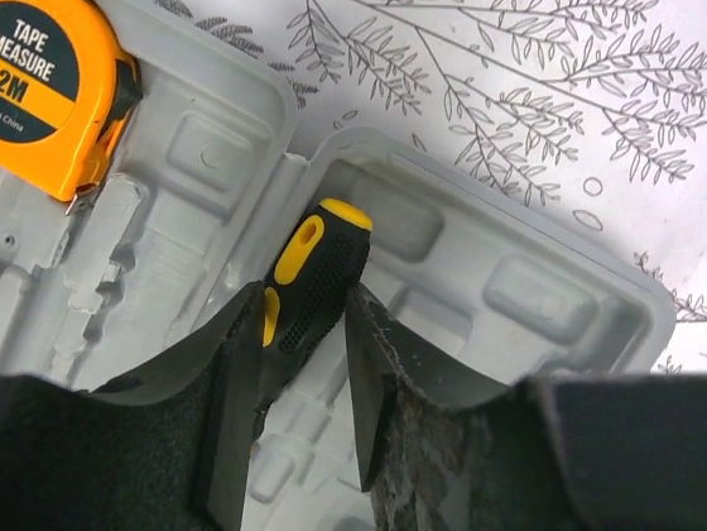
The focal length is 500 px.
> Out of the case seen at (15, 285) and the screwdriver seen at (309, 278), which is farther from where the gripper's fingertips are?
the case
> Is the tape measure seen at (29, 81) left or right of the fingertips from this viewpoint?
left
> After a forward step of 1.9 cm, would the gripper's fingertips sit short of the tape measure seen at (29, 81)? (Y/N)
Y
